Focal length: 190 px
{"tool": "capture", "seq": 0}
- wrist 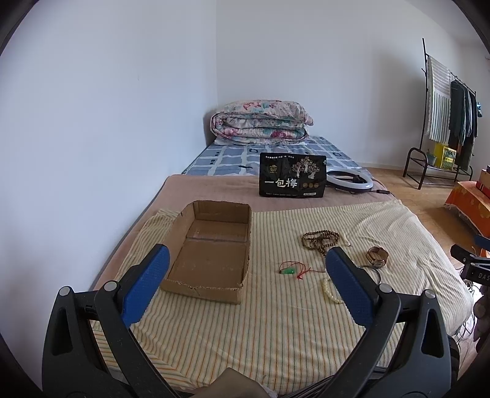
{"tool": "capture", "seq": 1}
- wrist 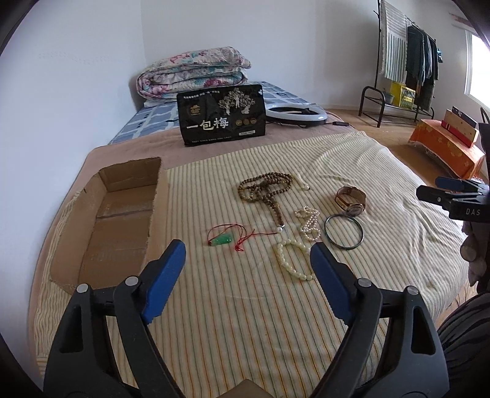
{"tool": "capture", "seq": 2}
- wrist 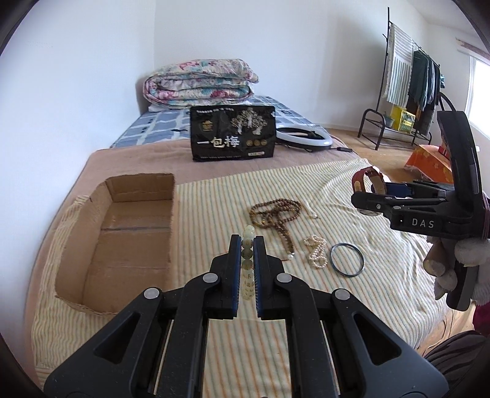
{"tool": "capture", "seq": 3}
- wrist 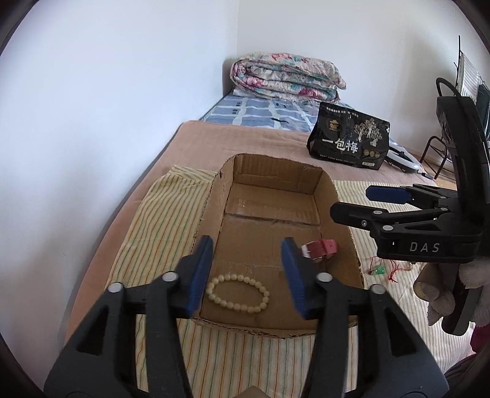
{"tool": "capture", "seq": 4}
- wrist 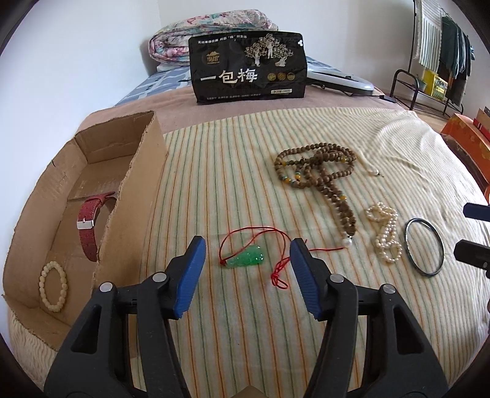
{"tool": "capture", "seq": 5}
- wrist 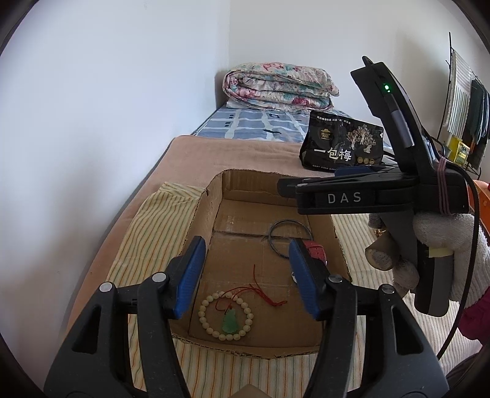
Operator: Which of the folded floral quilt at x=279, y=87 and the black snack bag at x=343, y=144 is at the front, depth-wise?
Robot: the black snack bag
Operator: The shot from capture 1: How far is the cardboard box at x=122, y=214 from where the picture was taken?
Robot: 29.5 centimeters
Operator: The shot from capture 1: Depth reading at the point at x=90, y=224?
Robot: 26.2 centimeters
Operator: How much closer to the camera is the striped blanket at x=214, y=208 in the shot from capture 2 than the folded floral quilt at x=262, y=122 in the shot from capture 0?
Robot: 92.2 centimeters
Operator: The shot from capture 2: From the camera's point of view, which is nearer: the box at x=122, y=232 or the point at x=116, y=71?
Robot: the box at x=122, y=232
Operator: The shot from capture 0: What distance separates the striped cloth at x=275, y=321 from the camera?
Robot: 26.9 centimeters
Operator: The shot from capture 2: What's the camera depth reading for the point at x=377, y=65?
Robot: 146.9 centimeters
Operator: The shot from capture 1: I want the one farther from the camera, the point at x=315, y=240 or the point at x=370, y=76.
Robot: the point at x=370, y=76
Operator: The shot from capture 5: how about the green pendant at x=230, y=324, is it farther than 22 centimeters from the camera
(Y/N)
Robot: N
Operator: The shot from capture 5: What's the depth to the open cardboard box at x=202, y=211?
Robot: 25.0 centimeters
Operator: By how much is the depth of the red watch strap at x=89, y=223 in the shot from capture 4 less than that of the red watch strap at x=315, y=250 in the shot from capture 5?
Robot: 9.8 centimeters
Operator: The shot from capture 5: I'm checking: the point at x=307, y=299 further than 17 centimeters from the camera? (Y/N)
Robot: N
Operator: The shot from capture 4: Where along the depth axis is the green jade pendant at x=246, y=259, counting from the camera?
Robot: 13.8 centimeters
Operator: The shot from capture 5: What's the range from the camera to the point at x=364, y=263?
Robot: 23.7 centimeters
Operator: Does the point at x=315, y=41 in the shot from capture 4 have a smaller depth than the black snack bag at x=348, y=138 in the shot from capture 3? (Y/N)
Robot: N
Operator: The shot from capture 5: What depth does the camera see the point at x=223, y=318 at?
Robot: 17.3 centimeters
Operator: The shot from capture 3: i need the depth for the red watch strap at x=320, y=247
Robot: 20.4 centimeters
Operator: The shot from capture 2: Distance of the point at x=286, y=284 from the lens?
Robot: 6.9 centimeters
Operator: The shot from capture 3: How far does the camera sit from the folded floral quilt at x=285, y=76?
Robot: 97.9 centimeters
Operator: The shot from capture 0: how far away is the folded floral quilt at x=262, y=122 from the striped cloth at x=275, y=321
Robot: 124.6 centimeters
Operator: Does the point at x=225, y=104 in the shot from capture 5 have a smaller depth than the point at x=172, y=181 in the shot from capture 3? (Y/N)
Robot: N
